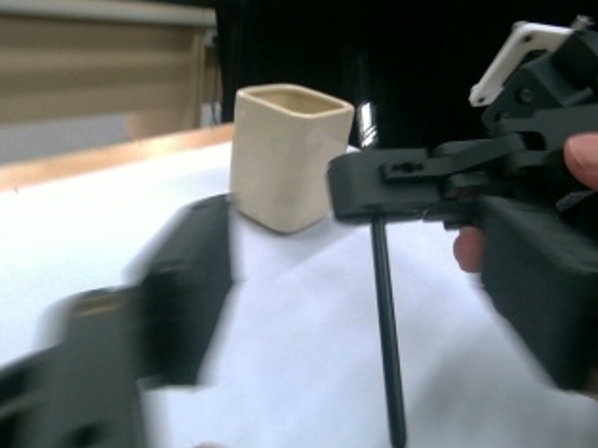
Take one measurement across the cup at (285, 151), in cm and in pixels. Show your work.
Real size ≈ 13.3 cm
Endpoints: (270, 228), (298, 86)
Apparent size = √((298 - 270)² + (228 - 86)²) = 145 px
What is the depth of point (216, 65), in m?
1.774
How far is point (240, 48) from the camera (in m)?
1.394
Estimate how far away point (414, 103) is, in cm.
101.0
